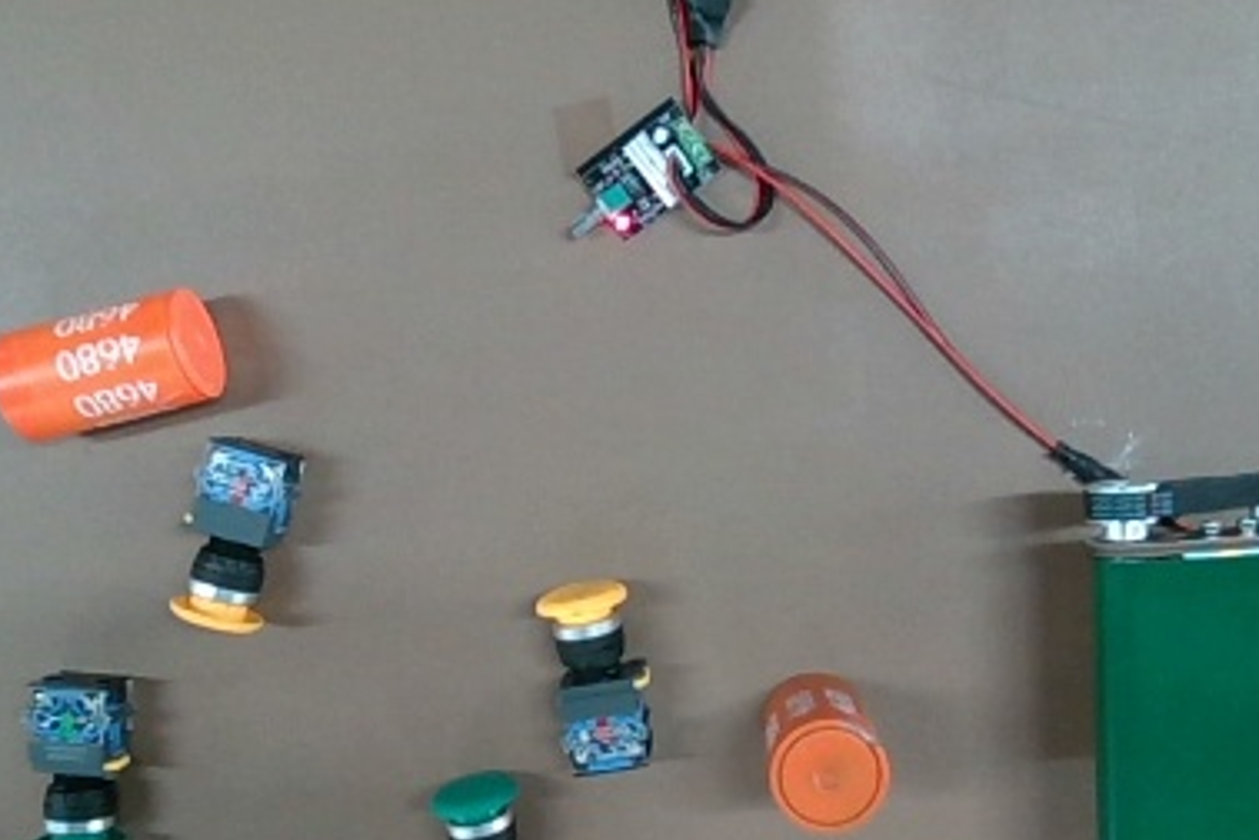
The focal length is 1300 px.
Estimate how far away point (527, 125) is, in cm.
53.1
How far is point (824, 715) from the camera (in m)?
0.496
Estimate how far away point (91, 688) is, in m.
0.549
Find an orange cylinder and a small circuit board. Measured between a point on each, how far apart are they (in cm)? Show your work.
Orange cylinder: at (131, 358), depth ≈ 50.3 cm
Small circuit board: at (641, 175), depth ≈ 52.3 cm
Offset across the image ≈ 21.4 cm
Depth offset = 52.3 − 50.3 = 2.0 cm
Total distance = √(offset across the image² + depth offset²) = √(21.4² + 2.0²) = 21.5 cm
